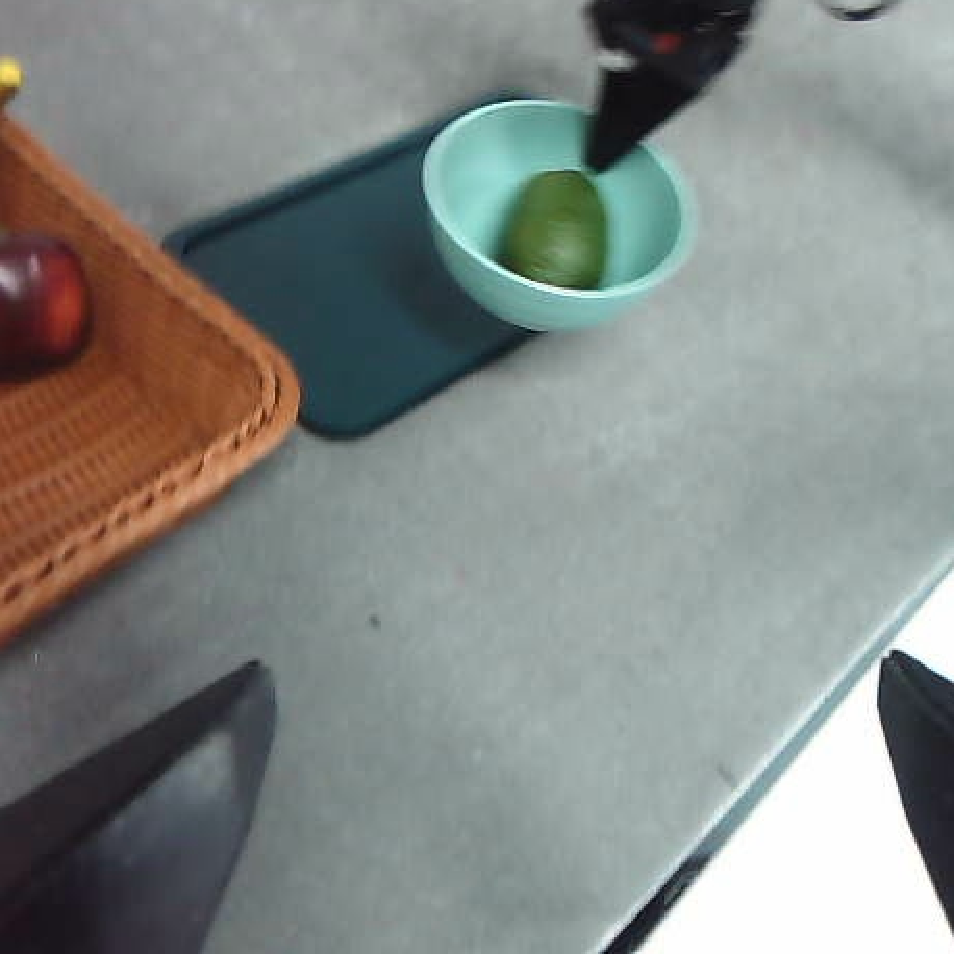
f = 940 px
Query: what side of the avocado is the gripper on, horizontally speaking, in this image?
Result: right
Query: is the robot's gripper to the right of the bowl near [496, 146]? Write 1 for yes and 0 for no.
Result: 1
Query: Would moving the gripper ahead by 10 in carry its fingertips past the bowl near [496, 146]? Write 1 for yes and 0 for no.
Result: 0
